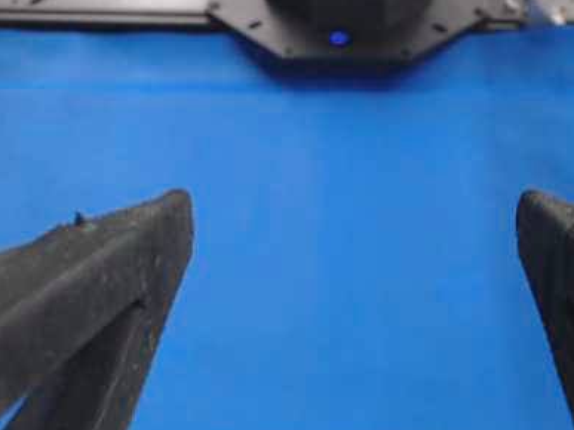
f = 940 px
(1) Please compare point <152, 230> and point <454, 260> and say which is nearer to the camera.
Solution: point <152, 230>
(2) Tell me which of point <187, 89> and point <545, 393> is more distant from the lens.
Solution: point <187, 89>
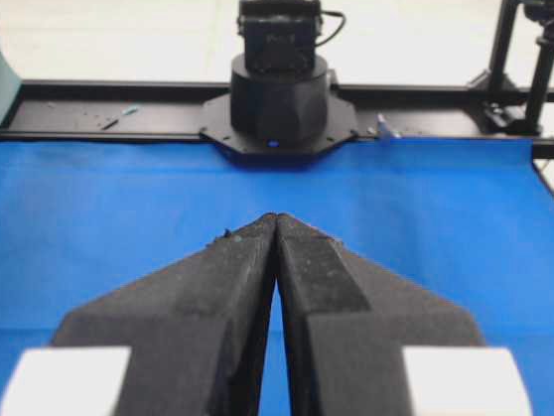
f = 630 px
(3) Please compare point <436, 350> and point <381, 92> and say which is nearer to the camera.
Solution: point <436, 350>
(4) Tell me which of point <41, 197> and point <437, 409> is more distant from the lens.
Solution: point <41, 197>
